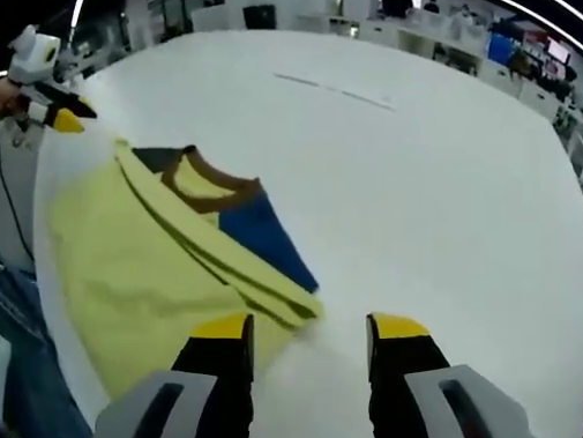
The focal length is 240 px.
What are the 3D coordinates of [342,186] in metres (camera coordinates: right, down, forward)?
(0.051, -0.032, 0.241)

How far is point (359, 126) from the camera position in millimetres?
317

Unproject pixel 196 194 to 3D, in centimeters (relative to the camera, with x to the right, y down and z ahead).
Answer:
(-9.8, -2.4, 24.0)

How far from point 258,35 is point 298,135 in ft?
3.311

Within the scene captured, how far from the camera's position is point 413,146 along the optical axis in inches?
11.25

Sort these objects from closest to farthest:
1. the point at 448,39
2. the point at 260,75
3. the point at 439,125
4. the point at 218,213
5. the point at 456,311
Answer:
the point at 456,311, the point at 218,213, the point at 439,125, the point at 260,75, the point at 448,39

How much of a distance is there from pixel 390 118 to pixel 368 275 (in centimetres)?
27.0

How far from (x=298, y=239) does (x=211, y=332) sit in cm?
12.4

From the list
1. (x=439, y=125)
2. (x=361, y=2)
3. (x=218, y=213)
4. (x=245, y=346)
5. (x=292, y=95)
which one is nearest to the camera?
(x=245, y=346)

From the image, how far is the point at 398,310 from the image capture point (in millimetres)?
158

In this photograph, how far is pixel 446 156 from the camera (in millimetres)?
272

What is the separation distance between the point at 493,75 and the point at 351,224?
215.6 cm

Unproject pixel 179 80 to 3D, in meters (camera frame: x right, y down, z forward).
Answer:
(-0.306, -0.362, 0.527)

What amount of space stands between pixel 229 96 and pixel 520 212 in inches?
19.78

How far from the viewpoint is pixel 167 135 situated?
1.083 ft

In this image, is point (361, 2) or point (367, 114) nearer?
point (367, 114)

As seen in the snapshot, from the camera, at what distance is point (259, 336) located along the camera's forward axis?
0.151 metres

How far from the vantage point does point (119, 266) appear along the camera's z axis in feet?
0.603

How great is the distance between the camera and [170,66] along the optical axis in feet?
2.203

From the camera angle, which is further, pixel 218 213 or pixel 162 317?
pixel 218 213

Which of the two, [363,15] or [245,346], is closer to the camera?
[245,346]

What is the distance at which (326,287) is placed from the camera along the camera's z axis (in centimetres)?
17.5

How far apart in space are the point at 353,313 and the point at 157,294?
151 mm
